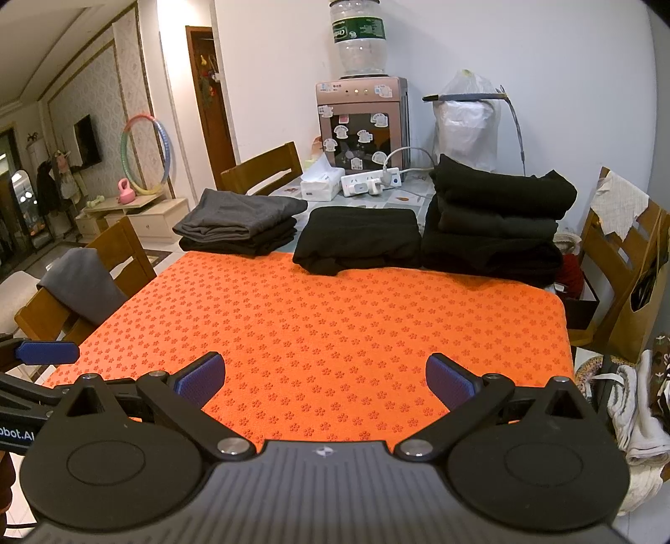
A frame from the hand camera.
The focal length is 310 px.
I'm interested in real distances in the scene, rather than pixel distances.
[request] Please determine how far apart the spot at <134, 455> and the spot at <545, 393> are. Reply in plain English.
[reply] Around 4.0in.
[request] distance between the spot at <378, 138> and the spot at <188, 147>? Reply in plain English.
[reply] I'd say 93.7in.
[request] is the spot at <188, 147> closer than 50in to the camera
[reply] no
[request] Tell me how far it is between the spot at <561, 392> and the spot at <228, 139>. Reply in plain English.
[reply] Best guess: 156.5in.
